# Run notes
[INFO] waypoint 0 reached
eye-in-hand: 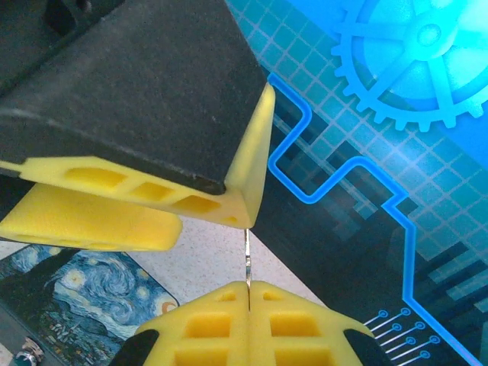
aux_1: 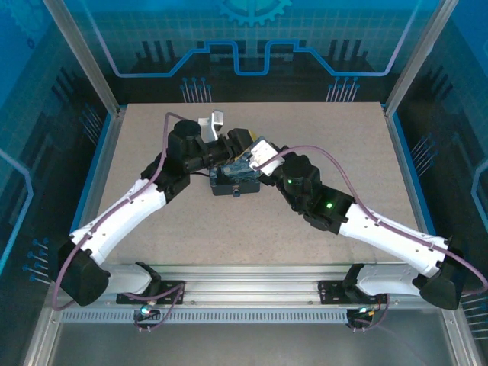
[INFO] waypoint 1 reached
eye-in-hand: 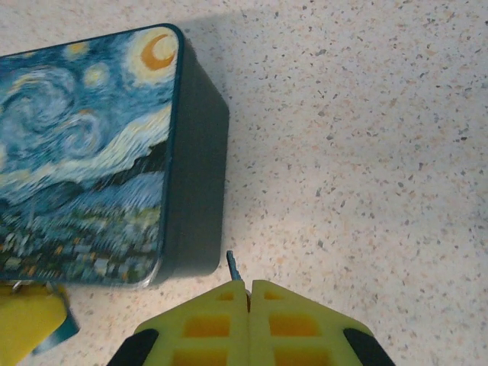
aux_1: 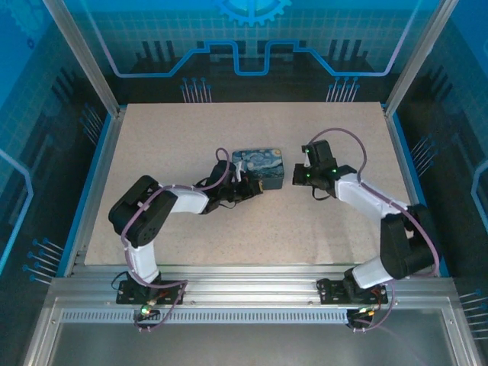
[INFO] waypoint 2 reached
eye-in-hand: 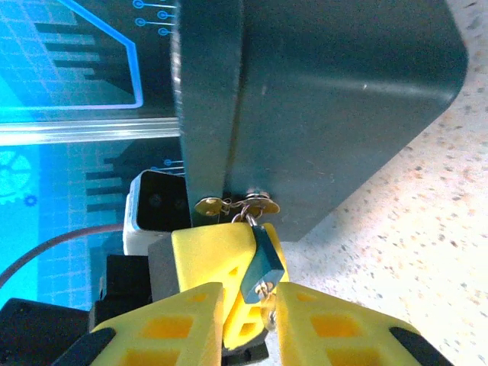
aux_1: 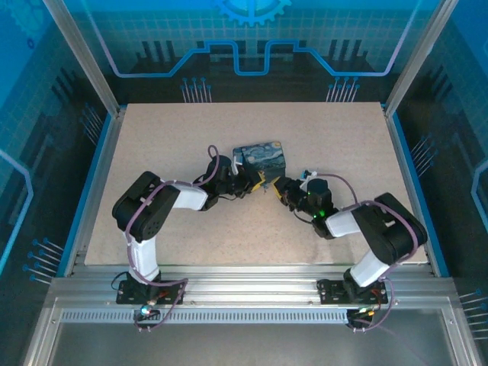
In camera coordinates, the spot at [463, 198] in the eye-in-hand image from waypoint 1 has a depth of 16.5 centimeters.
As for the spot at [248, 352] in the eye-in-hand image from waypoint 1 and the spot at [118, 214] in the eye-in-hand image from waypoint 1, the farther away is the spot at [118, 214] in the eye-in-hand image from waypoint 1.
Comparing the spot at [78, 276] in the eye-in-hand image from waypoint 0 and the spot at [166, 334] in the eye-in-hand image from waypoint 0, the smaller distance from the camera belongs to the spot at [166, 334] in the eye-in-hand image from waypoint 0.
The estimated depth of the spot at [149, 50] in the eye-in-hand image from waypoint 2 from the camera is 59.5 centimeters.
